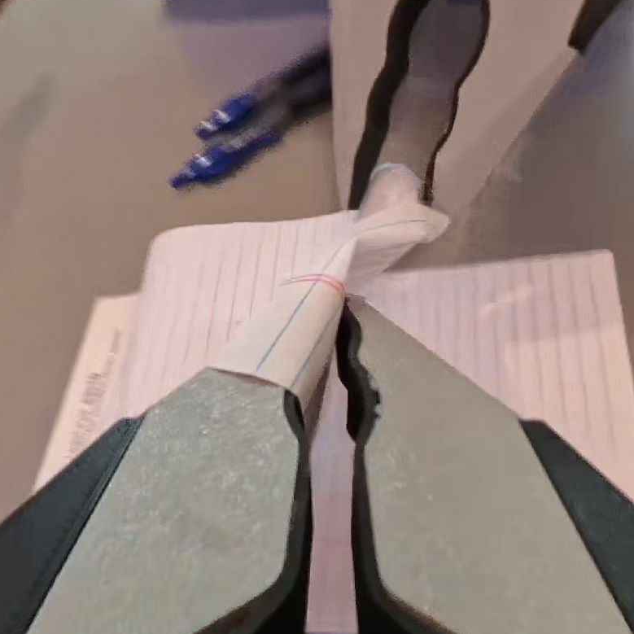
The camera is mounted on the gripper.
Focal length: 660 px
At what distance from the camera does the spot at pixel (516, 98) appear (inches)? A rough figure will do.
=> About 7 in
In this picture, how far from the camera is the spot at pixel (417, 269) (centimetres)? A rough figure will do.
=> About 25 cm
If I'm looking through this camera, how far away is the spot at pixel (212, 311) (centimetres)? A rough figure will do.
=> About 27 cm
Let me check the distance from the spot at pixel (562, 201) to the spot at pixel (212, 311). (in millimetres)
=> About 142 mm
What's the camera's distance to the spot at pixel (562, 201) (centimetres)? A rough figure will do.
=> About 25 cm
